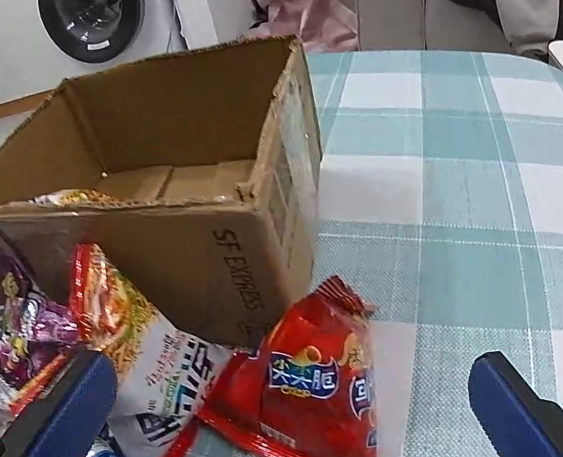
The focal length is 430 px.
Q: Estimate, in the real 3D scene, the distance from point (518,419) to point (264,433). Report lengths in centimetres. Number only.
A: 13.9
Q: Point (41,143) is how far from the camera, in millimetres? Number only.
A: 303
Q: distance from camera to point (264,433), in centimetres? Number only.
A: 18.7
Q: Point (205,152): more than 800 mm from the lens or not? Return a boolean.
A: false
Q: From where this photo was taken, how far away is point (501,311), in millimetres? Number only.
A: 224
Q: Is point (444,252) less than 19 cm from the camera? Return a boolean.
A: false
